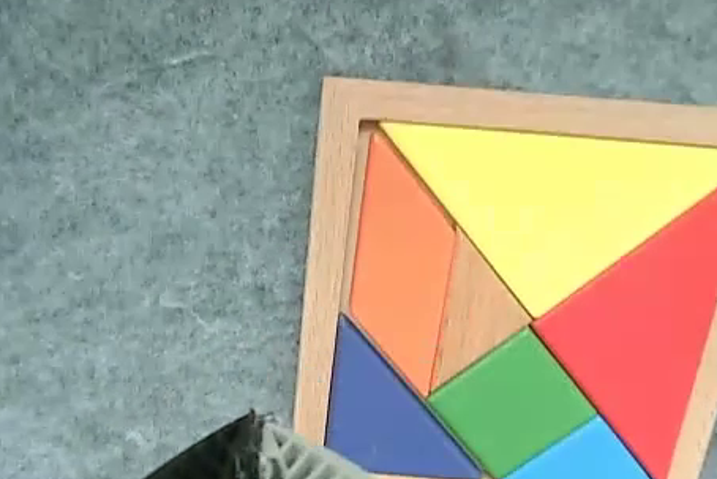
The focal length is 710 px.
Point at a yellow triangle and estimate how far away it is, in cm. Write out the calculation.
Position in the image: (561, 207)
Opposite edges: (554, 305), (568, 137)
Size in the image = sqrt((568 - 554)^2 + (305 - 137)^2) = 169 px
Physical size: about 4.4 cm
Depth = focal length * physical size / size in the image = 710 * 4.4 / 169 = 18.5 cm
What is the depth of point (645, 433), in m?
0.21
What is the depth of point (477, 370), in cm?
20.0
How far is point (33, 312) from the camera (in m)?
0.21
